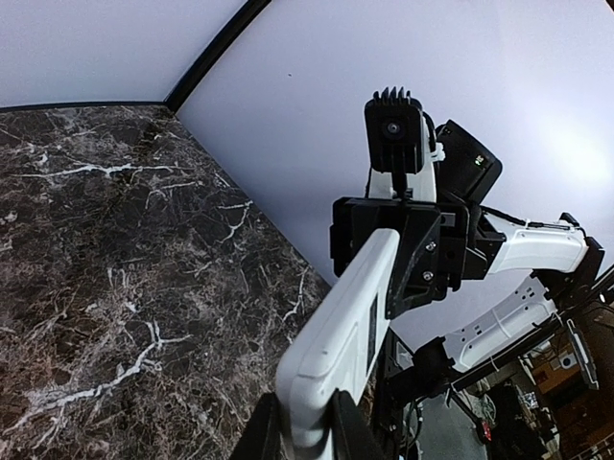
1. Quick check: how far is the surface at column 536, row 75 from the surface at column 116, row 186 (cm)? Answer in JSON.
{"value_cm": 78.5}
2. Which is further into the scene, the surface at column 467, row 63 or the surface at column 116, row 186? Answer in JSON.
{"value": "surface at column 467, row 63"}
3. Let me know the depth of the surface at column 63, row 278. [cm] Answer in JSON.
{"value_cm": 26.7}
4. For this image, determine the depth of the surface at column 536, row 75. [cm] Answer in JSON.
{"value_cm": 49.7}
5. I'd like the distance from the camera to the surface at column 221, row 130. [cm] Answer in JSON.
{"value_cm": 72.6}
6. How far is the surface at column 557, row 152 from the surface at column 467, row 63 (cm)? Answer in JSON.
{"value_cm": 26.7}
7. Report the depth value at the surface at column 383, row 356. [cm] Answer in JSON.
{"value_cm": 64.3}
